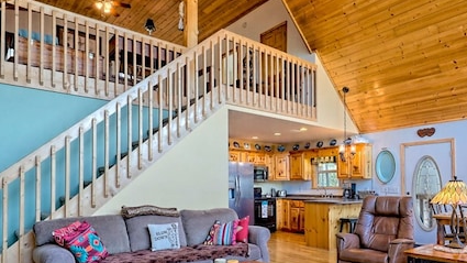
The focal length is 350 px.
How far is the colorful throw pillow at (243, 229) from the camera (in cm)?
443.9
